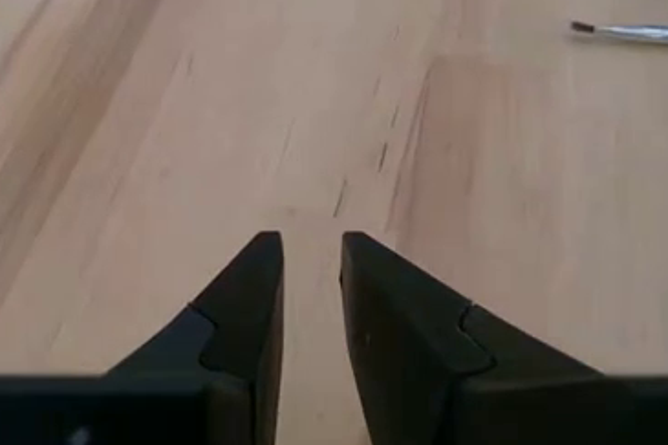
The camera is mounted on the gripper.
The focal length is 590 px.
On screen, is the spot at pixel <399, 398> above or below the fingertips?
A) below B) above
A
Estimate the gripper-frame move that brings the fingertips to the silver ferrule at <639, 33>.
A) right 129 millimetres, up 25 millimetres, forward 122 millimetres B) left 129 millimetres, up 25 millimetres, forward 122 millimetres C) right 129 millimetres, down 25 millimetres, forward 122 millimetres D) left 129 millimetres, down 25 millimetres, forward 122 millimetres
A
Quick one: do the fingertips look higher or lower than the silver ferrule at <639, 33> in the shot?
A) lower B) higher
A
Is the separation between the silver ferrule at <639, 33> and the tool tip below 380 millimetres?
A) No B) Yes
B
